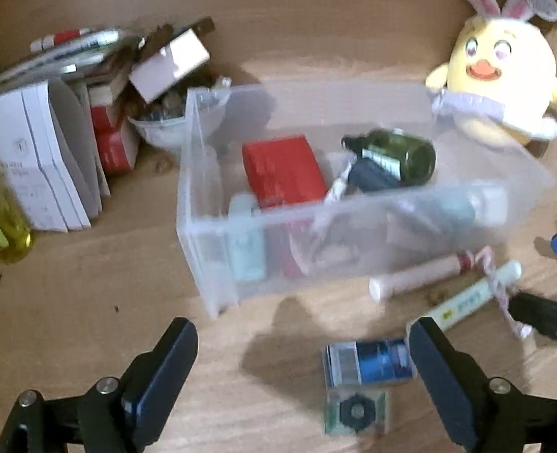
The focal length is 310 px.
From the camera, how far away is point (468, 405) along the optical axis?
0.185 ft

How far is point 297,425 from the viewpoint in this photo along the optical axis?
0.137 m

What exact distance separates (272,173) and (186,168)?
3.70 inches

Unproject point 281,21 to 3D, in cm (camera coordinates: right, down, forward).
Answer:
(-0.1, -23.3, 30.0)

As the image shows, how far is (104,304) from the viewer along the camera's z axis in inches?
7.37

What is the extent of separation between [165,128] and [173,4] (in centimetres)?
15.0

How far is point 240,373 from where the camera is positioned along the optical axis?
0.158 meters

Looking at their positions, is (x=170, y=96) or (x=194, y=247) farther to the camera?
(x=170, y=96)

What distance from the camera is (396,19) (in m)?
0.313

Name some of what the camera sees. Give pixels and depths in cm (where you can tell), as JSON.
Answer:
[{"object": "clear plastic bin", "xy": [213, 194]}, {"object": "small green packet", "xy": [357, 413], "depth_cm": 13.0}, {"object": "red box", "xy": [283, 167], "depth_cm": 24.3}, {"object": "yellow bunny plush", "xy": [499, 78], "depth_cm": 25.6}, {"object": "blue box", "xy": [367, 359], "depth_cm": 15.4}, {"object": "dark green bottle", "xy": [398, 154], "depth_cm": 21.7}]

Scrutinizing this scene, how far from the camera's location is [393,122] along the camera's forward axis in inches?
11.50

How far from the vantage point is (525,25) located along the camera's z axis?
0.740ft

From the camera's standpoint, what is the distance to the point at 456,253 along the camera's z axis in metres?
0.198

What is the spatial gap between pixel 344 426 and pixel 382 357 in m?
0.046

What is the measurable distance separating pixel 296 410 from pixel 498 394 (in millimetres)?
112

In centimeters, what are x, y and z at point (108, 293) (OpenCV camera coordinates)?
(-12.0, 4.5, 19.3)

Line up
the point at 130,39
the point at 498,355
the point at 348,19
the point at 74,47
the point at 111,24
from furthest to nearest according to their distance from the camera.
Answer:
the point at 348,19 > the point at 111,24 > the point at 130,39 > the point at 74,47 > the point at 498,355

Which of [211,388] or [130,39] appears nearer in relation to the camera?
[211,388]
